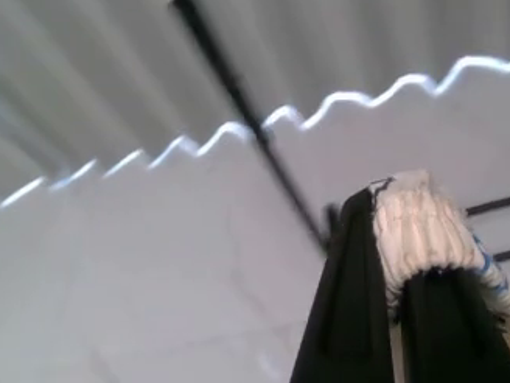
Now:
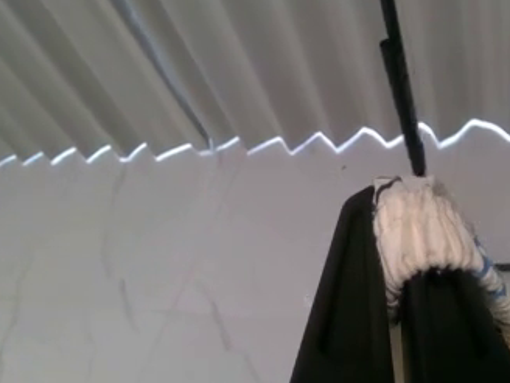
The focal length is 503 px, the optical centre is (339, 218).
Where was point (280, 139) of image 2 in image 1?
[140, 152]
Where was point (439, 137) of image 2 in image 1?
[301, 119]
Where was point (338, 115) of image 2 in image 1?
[192, 114]
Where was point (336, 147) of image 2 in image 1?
[198, 148]
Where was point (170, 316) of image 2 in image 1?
[44, 376]
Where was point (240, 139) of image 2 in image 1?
[96, 161]
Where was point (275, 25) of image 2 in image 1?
[92, 28]
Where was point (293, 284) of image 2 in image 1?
[176, 304]
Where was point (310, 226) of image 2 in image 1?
[184, 238]
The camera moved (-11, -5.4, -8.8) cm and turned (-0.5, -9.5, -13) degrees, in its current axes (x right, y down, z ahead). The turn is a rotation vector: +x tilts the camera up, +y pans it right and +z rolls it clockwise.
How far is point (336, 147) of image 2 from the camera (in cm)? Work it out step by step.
In image 1: (198, 148)
Lens distortion: small
Corrected for the turn = (198, 148) rotated by (0.5, 9.5, 13) degrees = (303, 126)
Shift in x = 303 - 336 = -33 px
Pixels from centre = 303 - 339 = -36 px
Depth = (focal length × move right - pixels from centre × move ahead) / shift = (503 × (-11) - (-36) × (-8.8)) / (-33) = (-5533 - 316.8) / (-33) = -5849.8 / (-33) = 177.3 cm
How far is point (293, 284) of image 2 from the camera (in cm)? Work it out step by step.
In image 1: (176, 304)
Lens distortion: small
Corrected for the turn = (176, 304) rotated by (0.5, 9.5, 13) degrees = (250, 268)
Shift in x = 250 - 293 = -43 px
Pixels from centre = 250 - 339 = -89 px
Depth = (focal length × move right - pixels from centre × move ahead) / shift = (503 × (-11) - (-89) × (-8.8)) / (-43) = (-5533 - 783.2) / (-43) = -6316.2 / (-43) = 146.9 cm
